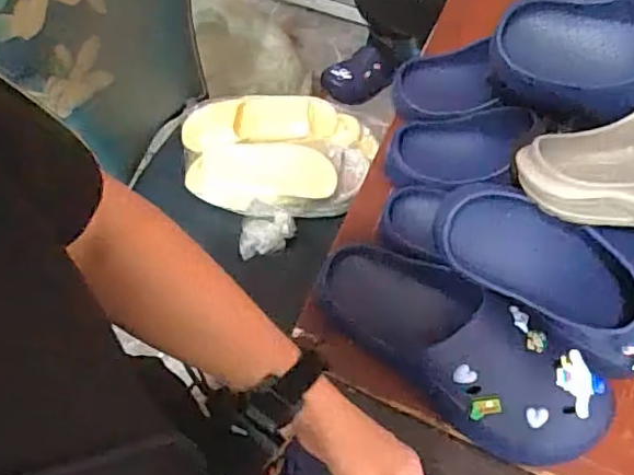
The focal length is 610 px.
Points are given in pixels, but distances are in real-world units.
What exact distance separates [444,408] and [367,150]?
0.60 meters

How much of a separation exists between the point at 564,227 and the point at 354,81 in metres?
1.26

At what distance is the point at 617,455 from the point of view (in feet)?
2.03

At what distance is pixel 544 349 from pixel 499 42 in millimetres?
310

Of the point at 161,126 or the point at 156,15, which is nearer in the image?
the point at 156,15

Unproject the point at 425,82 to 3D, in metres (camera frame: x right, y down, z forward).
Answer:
(0.135, -0.194, 0.760)

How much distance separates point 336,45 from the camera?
1933mm

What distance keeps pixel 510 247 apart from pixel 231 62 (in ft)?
3.69

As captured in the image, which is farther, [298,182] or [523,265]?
[298,182]

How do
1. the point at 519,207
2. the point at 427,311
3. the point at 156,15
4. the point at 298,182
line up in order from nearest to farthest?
the point at 519,207 < the point at 427,311 < the point at 156,15 < the point at 298,182

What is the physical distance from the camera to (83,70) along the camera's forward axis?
0.85 meters

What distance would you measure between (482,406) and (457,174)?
25.5 centimetres

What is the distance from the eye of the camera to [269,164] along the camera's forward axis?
41.66 inches

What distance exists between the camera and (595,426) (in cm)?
57.8

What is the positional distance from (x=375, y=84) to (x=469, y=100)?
1.06m

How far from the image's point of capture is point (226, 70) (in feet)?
5.02

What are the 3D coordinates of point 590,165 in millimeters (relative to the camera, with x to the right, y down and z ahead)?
(244, -65, 551)

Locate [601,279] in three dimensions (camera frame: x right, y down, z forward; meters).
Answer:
(0.264, 0.038, 0.578)

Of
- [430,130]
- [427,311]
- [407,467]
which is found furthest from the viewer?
[430,130]

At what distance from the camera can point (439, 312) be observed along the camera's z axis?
0.64 m

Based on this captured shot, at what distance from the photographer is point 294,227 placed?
111.0 centimetres

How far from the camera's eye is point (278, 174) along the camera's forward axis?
104.2 cm

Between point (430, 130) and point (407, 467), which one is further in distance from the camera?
point (430, 130)
